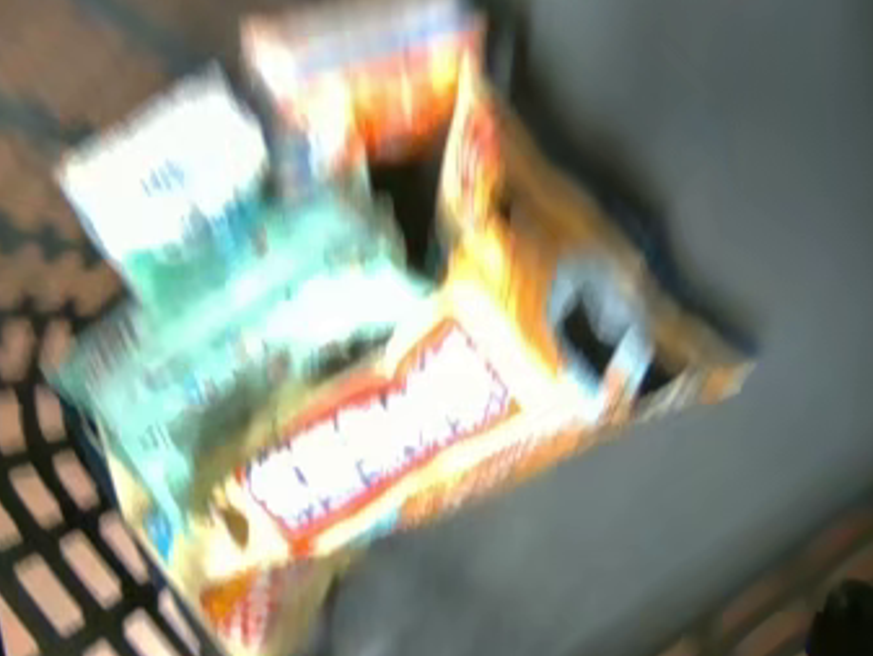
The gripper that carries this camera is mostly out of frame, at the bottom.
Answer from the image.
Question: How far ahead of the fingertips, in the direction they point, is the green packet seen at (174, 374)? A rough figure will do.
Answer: The approach depth from the fingertips to the green packet seen at (174, 374) is about 18 centimetres.

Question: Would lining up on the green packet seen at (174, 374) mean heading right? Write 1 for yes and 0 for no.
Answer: 0

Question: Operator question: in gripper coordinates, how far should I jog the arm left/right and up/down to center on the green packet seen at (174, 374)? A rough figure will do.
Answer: The in-plane displacement from the gripper axis to the green packet seen at (174, 374) amounts to 8 centimetres to the left and 7 centimetres down.

